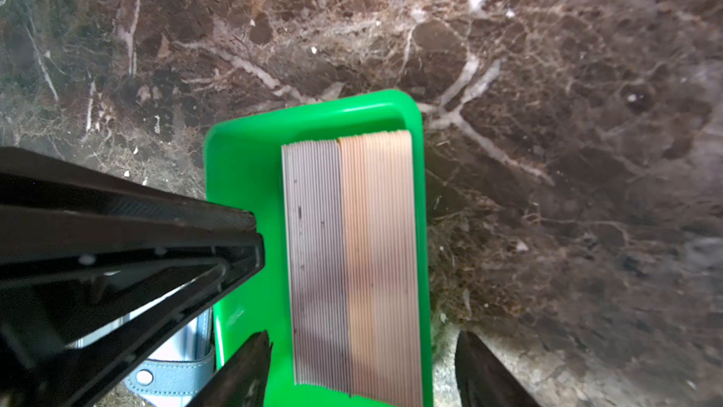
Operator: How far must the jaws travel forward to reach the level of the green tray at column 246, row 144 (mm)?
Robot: 54
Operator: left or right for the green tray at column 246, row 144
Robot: left
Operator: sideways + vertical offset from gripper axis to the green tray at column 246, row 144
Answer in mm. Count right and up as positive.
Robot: [-49, 52]
